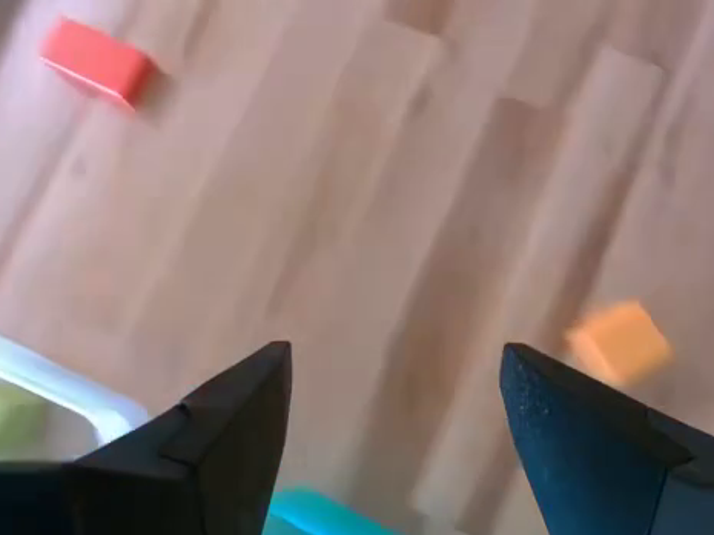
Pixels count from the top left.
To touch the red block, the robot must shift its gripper 172 mm to the left, 82 mm up and 220 mm forward.
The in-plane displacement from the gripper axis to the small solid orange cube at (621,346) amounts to 114 mm to the right and 54 mm down.
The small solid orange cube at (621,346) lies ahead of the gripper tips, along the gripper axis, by 114 mm.
